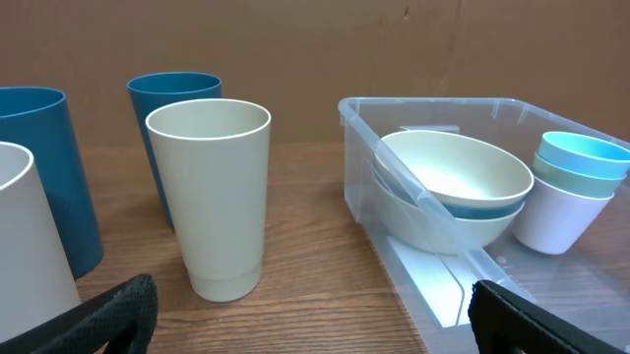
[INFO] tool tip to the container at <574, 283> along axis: 18.0cm.
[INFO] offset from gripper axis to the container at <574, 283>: 27.2cm to the right; 17.4cm down.
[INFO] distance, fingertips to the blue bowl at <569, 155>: 32.7cm.
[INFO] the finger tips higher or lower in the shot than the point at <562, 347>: Higher.
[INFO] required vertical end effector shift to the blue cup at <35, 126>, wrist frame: 0.4cm up.
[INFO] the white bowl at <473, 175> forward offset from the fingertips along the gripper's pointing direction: 29.5cm.
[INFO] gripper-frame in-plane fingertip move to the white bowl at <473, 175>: 20.0cm to the right; 10.3cm down.
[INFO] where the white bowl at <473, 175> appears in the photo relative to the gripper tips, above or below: Above.
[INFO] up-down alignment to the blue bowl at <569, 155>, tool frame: 4.3cm down.
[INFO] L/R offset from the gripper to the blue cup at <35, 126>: 20.5cm to the left.
